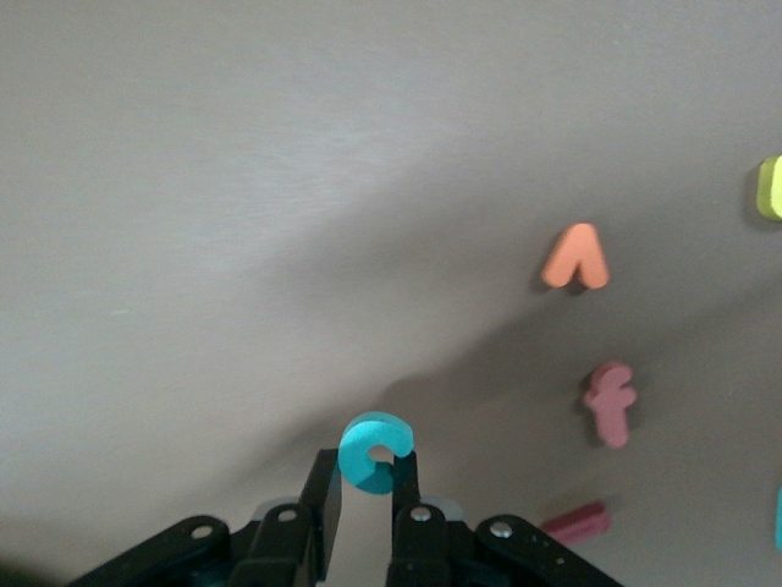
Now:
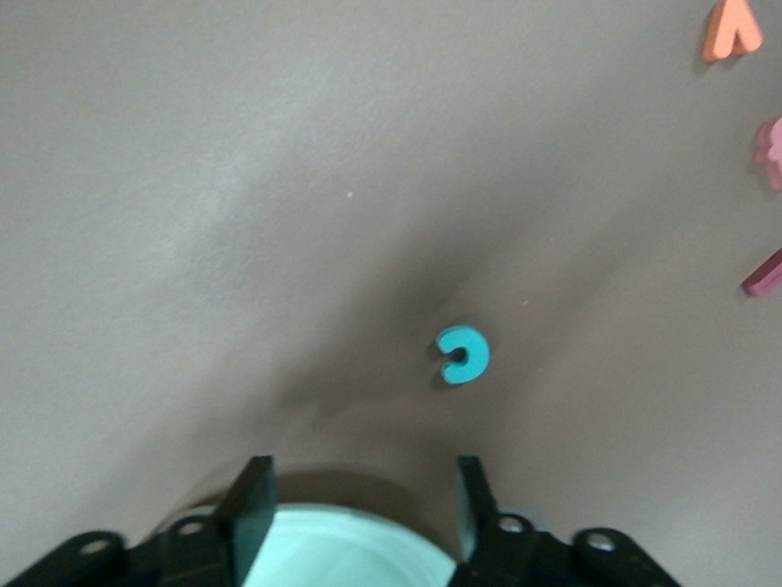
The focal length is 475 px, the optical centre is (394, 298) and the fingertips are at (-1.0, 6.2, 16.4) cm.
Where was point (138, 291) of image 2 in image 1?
out of view
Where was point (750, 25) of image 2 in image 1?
[597, 260]
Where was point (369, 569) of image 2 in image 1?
out of view
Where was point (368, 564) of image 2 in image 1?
out of view
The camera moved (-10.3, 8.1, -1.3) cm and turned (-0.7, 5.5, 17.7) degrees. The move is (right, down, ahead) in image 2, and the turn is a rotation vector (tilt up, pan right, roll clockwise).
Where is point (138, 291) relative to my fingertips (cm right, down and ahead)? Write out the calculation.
In image 1: out of view, so can't triangulate
Depth by eye ≈ 19.0 cm
Right of the camera = (x - centre x) * depth / focal length = (138 - 394) * 19.0 / 475 = -10.2 cm
Down from the camera = (y - centre y) * depth / focal length = (291 - 298) * 19.0 / 475 = -0.3 cm
Offset = (right, down, depth) - fingertips = (-10.2, -0.3, 19.0) - (-1.0, 6.2, 16.4) = (-9.2, -6.5, 2.6) cm
Is that point where the fingertips would close? no
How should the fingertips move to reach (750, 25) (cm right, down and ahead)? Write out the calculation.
In image 1: (597, 260)
Lens distortion: small
With the camera's turn undone = (597, 260) rotated by (0.7, -5.5, -17.7) degrees = (525, 204)
Parallax in x = 525 - 750 = -225 px
Pixels from centre = 525 - 394 = 131 px
Depth = (focal length * move right - pixels from centre * move ahead) / parallax = (475 * (-10.3) - 131 * (-1.3)) / (-225) = (-4892.5 - (-170.3)) / (-225) = -4722.2 / (-225) = 21.0 cm
Right of the camera ≈ 15.9 cm
Down from the camera ≈ -12.2 cm
Offset = (right, down, depth) - fingertips = (15.9, -12.2, 21.0) - (-1.0, 6.2, 16.4) = (16.9, -18.4, 4.6) cm
Is that point where the fingertips would close? no
